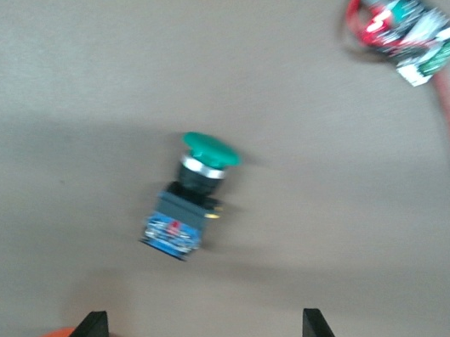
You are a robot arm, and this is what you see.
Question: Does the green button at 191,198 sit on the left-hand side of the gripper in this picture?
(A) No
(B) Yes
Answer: B

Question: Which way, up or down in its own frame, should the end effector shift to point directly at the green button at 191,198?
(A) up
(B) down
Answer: A

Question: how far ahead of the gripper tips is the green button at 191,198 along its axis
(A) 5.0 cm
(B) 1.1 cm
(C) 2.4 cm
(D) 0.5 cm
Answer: A

